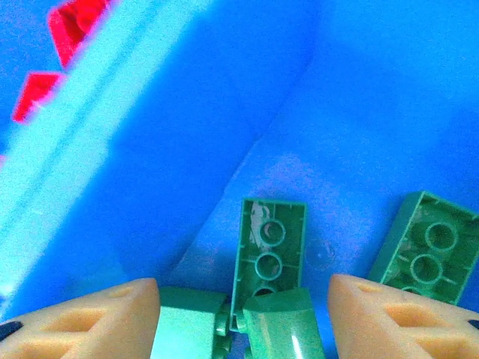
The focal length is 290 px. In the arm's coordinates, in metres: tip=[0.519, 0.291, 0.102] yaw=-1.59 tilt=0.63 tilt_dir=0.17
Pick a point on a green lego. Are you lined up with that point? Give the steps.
Green lego: pixel (270, 252)
Going straight down, the gripper lands at: (256, 271)
Gap right in the picture ≈ 0.007 m
Gap up in the picture ≈ 0.008 m
Picture right, in the arm's axes = (cos(yaw), sin(yaw)) = (cos(-1.59), sin(-1.59)) = (-0.019, -1.000)
Picture up, in the arm's axes = (-sin(yaw), cos(yaw)) = (1.000, -0.019)
Move = gap right · picture right + gap up · picture up = 0.007 · (-0.019, -1.000) + 0.008 · (1.000, -0.019) = (0.008, -0.007) m
Goal = tip + move = (0.519, 0.291) + (0.008, -0.007) = (0.527, 0.284) m
Length of the move = √(0.008² + (-0.007)²) = 0.011 m
Lined up (within 0.02 m)? 0.011 < 0.02, so yes
